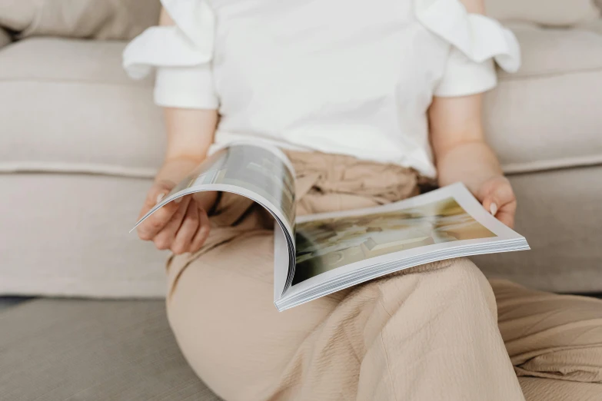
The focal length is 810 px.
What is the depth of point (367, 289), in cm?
75.1
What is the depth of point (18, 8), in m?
1.260
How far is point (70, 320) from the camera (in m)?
1.100
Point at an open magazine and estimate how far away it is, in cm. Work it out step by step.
Pixel: (350, 231)
Edges: (165, 197), (528, 246)
Size in pixels = √((528 - 165)² + (246 - 197)²) = 366 px
True size ≈ 36.0 cm
Depth = focal length · true size / size in pixels = 810 · 36.0 / 366 = 79.7 cm
